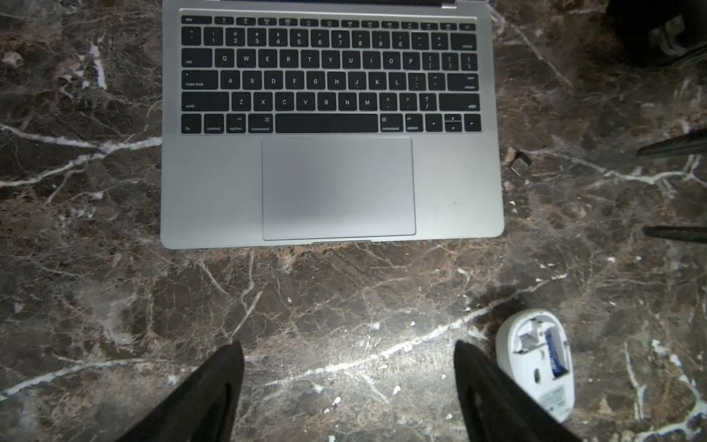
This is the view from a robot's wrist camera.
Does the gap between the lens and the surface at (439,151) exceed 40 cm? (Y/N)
N
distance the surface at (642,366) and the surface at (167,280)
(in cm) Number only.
45.4
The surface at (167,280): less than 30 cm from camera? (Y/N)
Y
